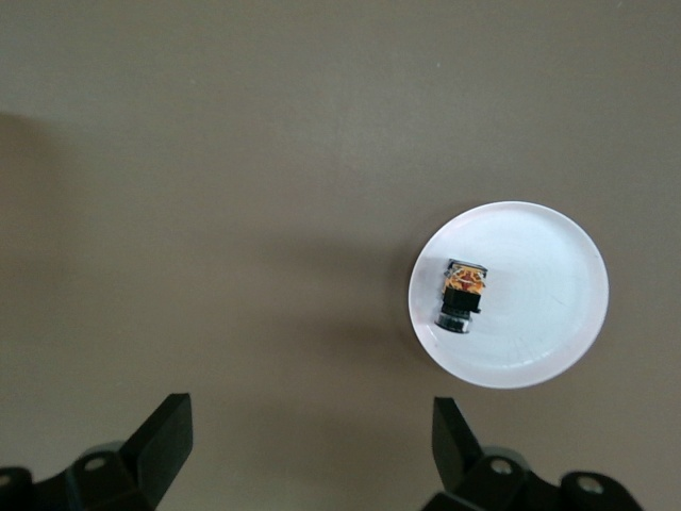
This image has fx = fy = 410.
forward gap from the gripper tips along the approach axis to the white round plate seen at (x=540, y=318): 0.238 m
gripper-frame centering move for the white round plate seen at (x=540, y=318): right: 0.208 m, down: 0.029 m
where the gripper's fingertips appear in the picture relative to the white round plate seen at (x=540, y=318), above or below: below
